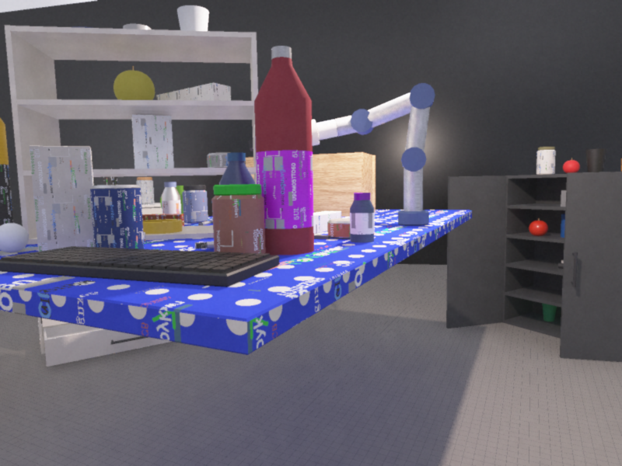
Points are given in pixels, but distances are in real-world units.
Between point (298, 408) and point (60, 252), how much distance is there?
39.39 inches

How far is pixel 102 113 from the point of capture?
95.7cm

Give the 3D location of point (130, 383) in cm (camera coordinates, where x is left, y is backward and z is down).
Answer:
(65.8, -162.5, 54.7)

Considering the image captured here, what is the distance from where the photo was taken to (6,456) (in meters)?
1.193

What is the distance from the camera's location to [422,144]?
1.076 metres

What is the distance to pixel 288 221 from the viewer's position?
0.664m

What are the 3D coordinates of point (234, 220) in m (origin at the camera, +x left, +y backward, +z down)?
(0.106, -0.616, -0.018)

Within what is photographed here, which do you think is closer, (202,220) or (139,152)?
(139,152)

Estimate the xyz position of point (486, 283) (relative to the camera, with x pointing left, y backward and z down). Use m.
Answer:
(-0.857, -2.183, 0.245)

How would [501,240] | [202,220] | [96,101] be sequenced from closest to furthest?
1. [96,101]
2. [202,220]
3. [501,240]

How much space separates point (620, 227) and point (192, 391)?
167.2 cm

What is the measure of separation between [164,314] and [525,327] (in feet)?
6.965

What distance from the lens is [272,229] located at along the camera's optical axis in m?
0.669

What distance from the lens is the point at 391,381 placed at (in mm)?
1594

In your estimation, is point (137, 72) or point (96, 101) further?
point (137, 72)

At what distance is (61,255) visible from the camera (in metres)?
0.593

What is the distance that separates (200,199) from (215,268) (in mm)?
851

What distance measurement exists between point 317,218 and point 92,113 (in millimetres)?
531

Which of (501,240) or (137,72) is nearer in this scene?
(137,72)

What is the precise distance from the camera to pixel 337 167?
1.442 meters

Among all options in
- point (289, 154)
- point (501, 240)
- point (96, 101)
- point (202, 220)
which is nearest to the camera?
point (289, 154)

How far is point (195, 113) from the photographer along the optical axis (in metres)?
0.982

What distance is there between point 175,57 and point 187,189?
0.382 meters
